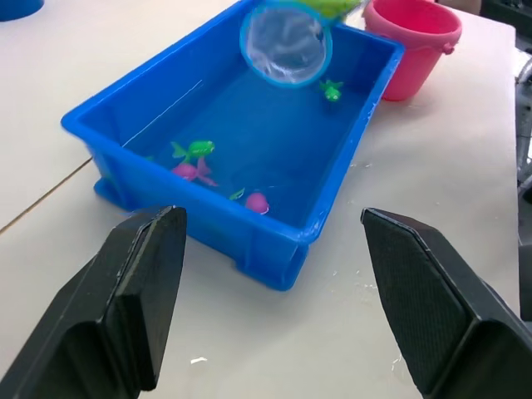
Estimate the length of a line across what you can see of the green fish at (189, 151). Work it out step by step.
Real span ≈ 3.3 cm
Edge pixels: (173, 152), (212, 150)
Apparent span = sqrt((212 - 173)^2 + (152 - 150)^2) = 39 px
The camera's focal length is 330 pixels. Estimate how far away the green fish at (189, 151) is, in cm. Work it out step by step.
Depth = focal length * real span / apparent span = 330 * 3.3 / 39 = 27.9 cm
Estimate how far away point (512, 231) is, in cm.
30.2
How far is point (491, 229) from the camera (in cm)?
30.1
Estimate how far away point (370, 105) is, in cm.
26.0
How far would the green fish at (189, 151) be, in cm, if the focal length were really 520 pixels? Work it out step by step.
Depth = focal length * real span / apparent span = 520 * 3.3 / 39 = 44.0 cm
